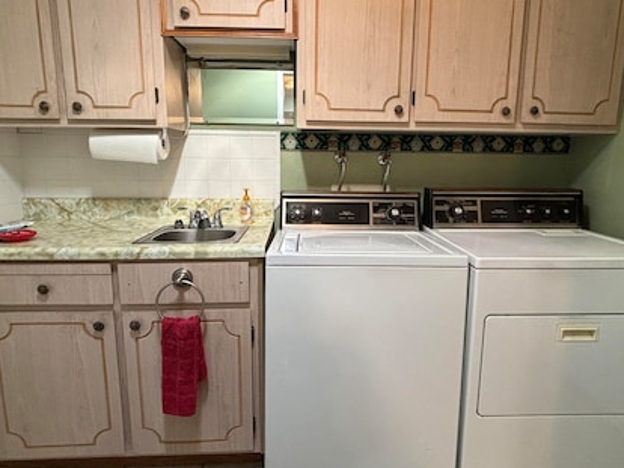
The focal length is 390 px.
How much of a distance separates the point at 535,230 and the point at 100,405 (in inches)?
81.5

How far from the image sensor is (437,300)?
136 cm

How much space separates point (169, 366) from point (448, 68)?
1667 millimetres

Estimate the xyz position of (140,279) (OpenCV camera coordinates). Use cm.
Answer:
(-64, 17, 148)

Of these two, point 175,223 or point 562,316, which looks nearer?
point 562,316

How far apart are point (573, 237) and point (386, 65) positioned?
1148 mm

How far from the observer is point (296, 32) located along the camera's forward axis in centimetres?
159

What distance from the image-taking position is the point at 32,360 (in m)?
1.53

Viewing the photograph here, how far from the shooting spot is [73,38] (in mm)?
1580

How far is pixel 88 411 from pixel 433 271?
144cm

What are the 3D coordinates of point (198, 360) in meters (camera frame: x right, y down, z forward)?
(-0.43, 0.47, 1.49)

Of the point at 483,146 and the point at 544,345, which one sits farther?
the point at 483,146

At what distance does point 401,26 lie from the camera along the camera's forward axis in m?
1.60

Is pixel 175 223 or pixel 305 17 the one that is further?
pixel 175 223

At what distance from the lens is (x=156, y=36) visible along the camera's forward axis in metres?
1.59

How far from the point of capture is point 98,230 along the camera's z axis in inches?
70.6

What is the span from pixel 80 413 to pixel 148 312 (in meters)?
0.50

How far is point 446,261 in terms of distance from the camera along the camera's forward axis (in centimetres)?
135

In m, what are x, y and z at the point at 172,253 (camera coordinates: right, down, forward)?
(-0.51, 0.07, 1.45)

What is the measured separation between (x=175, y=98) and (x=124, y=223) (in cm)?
68

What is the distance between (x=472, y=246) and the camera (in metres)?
1.53
